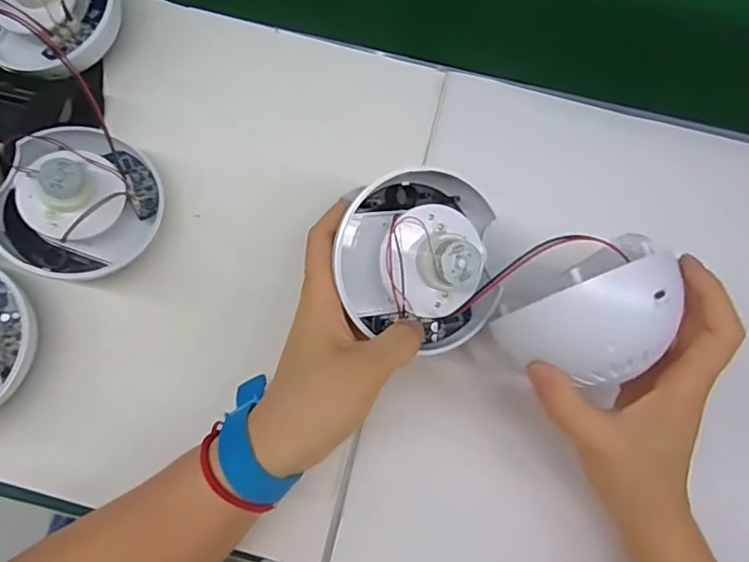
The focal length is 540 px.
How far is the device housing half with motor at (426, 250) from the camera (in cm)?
31.8
